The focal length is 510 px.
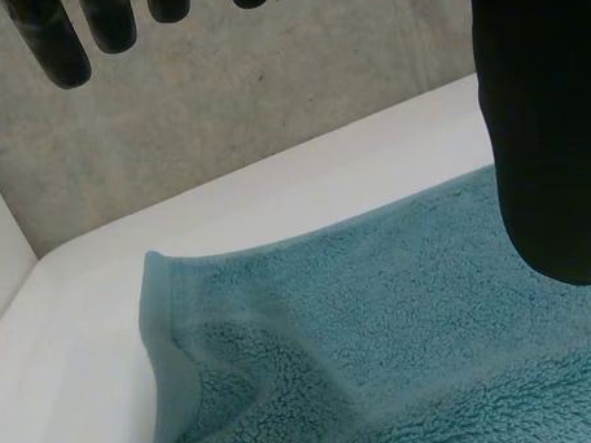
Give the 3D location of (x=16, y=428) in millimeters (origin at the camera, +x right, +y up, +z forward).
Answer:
(-176, -130, 314)

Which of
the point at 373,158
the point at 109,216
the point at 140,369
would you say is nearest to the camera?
the point at 140,369

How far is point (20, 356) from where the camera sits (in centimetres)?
40.2

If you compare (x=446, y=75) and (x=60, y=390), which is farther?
(x=446, y=75)

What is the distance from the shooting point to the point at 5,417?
329 millimetres

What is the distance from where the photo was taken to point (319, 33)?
2.120 ft

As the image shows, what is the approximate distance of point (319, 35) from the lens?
2.122 feet

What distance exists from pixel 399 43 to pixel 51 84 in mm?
449

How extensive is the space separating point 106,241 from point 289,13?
0.362 meters

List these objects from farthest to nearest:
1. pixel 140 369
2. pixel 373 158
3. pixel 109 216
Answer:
pixel 109 216, pixel 373 158, pixel 140 369

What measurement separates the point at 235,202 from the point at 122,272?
0.145 metres

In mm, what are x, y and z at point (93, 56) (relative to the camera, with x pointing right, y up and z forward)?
(-244, 200, 594)

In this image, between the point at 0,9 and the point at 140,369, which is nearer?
the point at 140,369

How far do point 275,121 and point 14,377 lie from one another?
1.407 ft

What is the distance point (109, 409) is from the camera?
299 millimetres

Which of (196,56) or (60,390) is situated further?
(196,56)

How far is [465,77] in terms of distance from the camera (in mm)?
706

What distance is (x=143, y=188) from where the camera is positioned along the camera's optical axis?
659 millimetres

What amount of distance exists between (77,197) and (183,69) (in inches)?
8.50

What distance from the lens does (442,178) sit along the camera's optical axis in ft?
1.439

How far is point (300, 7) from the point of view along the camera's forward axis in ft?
2.067

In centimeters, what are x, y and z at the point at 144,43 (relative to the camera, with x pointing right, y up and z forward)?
(-18.5, 21.8, 60.3)

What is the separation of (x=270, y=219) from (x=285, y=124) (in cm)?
22.5
